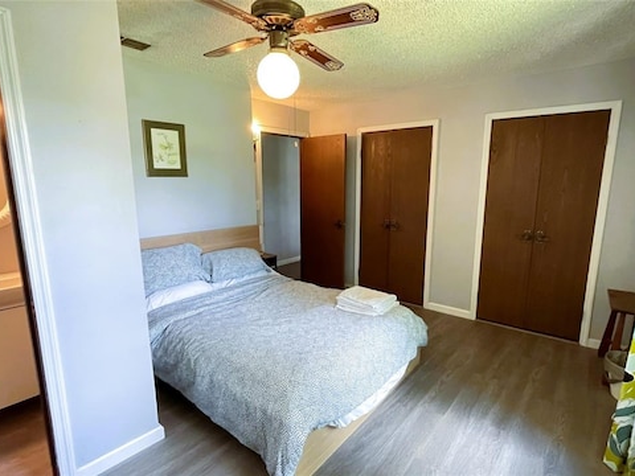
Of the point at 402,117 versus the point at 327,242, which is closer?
the point at 402,117

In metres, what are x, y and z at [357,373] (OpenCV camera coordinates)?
(0.22, 0.72, 1.79)

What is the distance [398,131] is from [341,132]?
2.59 feet

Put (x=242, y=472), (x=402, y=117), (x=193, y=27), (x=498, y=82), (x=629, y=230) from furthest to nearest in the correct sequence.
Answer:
(x=402, y=117), (x=498, y=82), (x=629, y=230), (x=193, y=27), (x=242, y=472)

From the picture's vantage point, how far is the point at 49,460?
188 centimetres

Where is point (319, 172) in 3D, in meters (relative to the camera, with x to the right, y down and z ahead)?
(0.04, -0.85, 4.35)

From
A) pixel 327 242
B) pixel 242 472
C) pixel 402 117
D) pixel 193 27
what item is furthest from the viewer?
pixel 327 242

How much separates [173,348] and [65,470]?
2.23ft

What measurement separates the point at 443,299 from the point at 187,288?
2.63m

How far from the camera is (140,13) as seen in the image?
201 centimetres

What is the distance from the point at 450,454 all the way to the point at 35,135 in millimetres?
2445

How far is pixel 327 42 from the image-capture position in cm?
235

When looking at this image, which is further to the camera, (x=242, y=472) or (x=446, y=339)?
(x=446, y=339)

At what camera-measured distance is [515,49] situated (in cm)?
235

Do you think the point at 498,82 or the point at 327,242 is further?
the point at 327,242

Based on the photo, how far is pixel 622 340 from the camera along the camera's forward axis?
266 cm

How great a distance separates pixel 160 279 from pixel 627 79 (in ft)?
12.8

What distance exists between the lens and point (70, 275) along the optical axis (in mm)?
1568

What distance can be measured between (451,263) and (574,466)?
2117 mm

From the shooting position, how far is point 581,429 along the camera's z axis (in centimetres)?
189

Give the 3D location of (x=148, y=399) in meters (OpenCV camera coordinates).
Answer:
(-0.91, 0.88, 1.92)

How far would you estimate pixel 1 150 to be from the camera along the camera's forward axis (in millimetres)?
1413

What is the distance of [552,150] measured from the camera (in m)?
2.83
